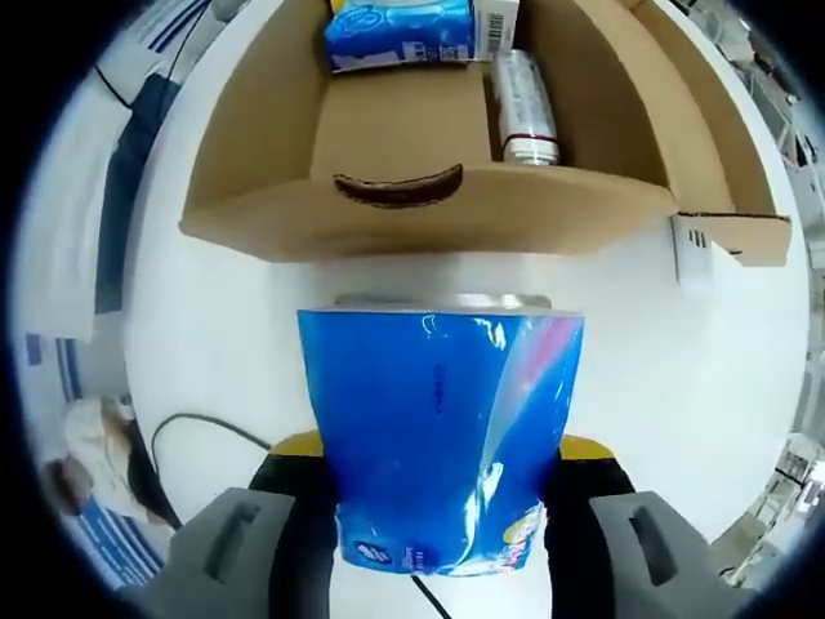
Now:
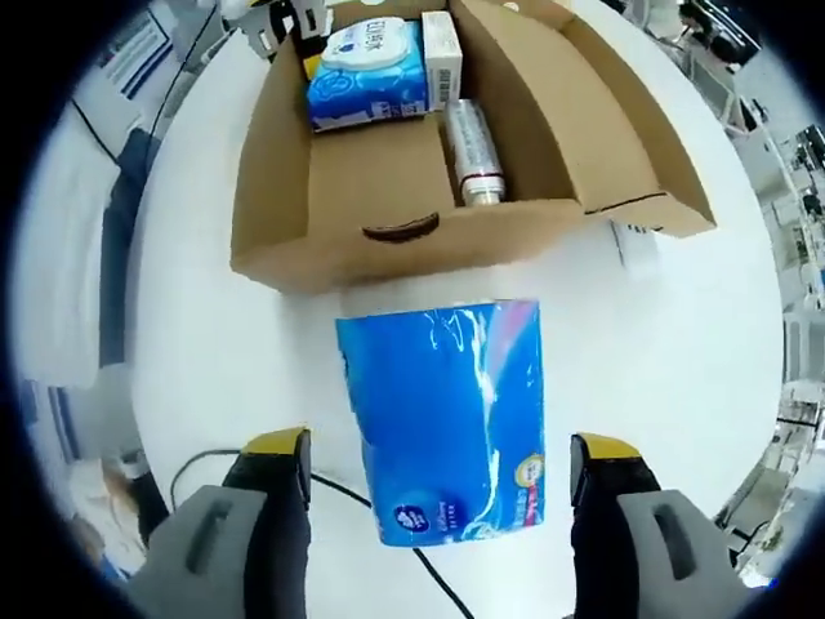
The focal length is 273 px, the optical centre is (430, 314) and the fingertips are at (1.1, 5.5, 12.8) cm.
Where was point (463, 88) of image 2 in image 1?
[517, 37]
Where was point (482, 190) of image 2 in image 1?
[530, 155]
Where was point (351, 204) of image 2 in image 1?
[361, 157]
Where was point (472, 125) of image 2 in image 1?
[525, 79]
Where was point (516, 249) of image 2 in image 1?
[569, 238]
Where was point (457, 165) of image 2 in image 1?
[502, 122]
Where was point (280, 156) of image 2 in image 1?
[279, 93]
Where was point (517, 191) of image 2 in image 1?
[576, 164]
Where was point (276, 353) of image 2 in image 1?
[264, 323]
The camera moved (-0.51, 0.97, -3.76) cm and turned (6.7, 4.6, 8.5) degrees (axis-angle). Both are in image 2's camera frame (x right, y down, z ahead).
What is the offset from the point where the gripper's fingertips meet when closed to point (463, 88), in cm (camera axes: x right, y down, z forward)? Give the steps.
Same point in image 1: (517, 37)
Lens distortion: too large to triangulate
Depth ≈ 17.1 cm
Right of the camera ≈ 2.8 cm
Down from the camera ≈ -19.3 cm
From the fingertips = (right, down, depth) - fingertips = (2.8, -19.3, 17.1) - (1.1, 5.5, 12.8) = (1.7, -24.8, 4.3) cm
Between the fingers? no
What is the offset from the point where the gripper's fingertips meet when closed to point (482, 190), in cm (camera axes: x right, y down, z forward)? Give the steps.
Same point in image 1: (530, 155)
Lens distortion: too large to triangulate
Depth ≈ 15.5 cm
Right of the camera ≈ 3.3 cm
Down from the camera ≈ -7.8 cm
From the fingertips = (right, down, depth) - fingertips = (3.3, -7.8, 15.5) - (1.1, 5.5, 12.8) = (2.2, -13.3, 2.7) cm
Between the fingers? no
